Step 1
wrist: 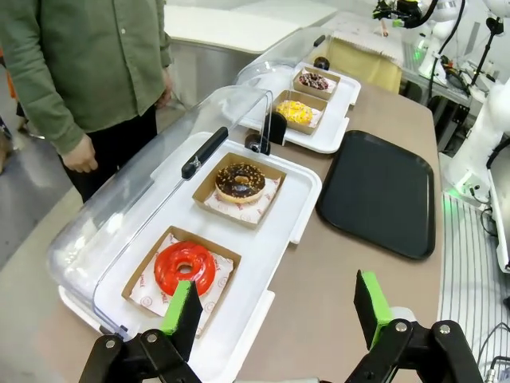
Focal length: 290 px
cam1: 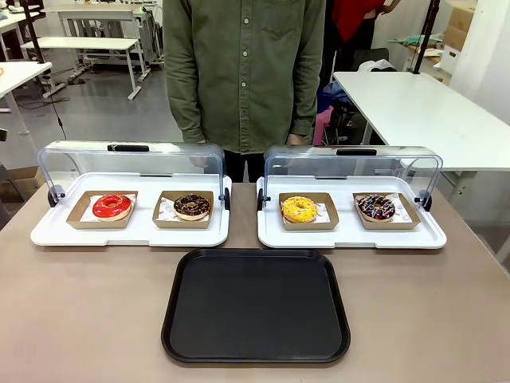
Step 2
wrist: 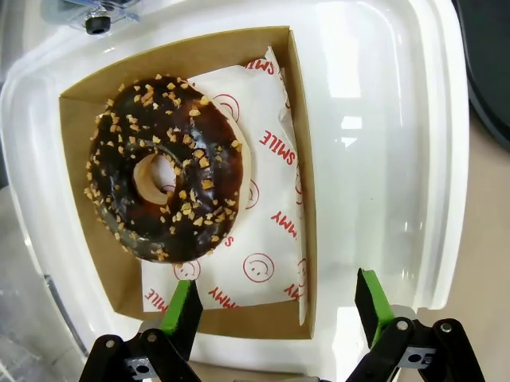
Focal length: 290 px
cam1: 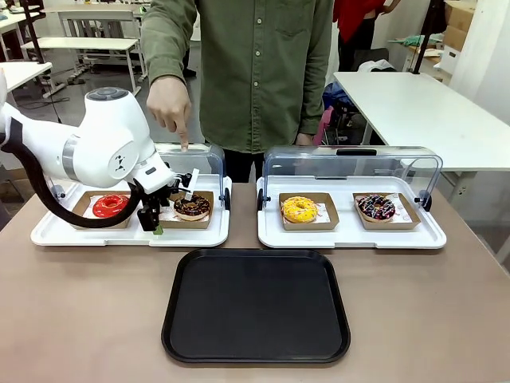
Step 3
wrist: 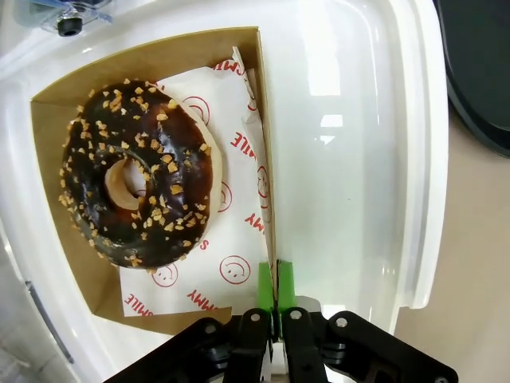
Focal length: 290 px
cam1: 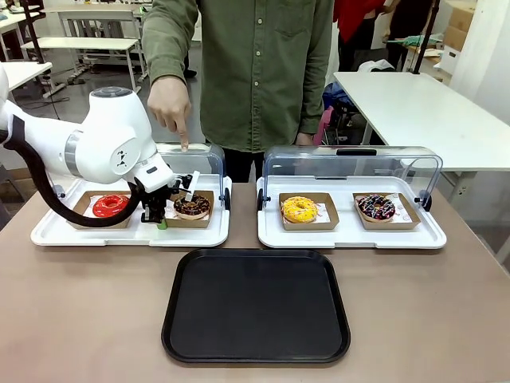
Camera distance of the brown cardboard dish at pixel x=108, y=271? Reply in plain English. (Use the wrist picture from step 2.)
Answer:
From where the picture was taken, the brown cardboard dish at pixel x=108, y=271 is about 159 millimetres away.
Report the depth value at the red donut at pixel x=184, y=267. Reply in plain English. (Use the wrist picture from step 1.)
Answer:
From where the picture was taken, the red donut at pixel x=184, y=267 is about 422 millimetres away.
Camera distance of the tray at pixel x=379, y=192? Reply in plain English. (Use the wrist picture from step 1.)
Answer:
Along the camera's viewing axis, the tray at pixel x=379, y=192 is 599 millimetres out.
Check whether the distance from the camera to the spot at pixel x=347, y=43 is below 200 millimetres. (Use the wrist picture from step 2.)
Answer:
Yes
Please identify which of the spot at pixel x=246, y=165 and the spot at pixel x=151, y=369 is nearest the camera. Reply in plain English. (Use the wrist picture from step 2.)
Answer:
Looking at the spot at pixel x=246, y=165 and the spot at pixel x=151, y=369, what sits nearer the lens is the spot at pixel x=151, y=369.
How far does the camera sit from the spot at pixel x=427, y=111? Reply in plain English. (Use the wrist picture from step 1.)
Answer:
The depth of the spot at pixel x=427, y=111 is 906 millimetres.
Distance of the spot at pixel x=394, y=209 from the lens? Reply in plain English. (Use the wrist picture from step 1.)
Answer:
In camera coordinates, the spot at pixel x=394, y=209 has a depth of 572 millimetres.
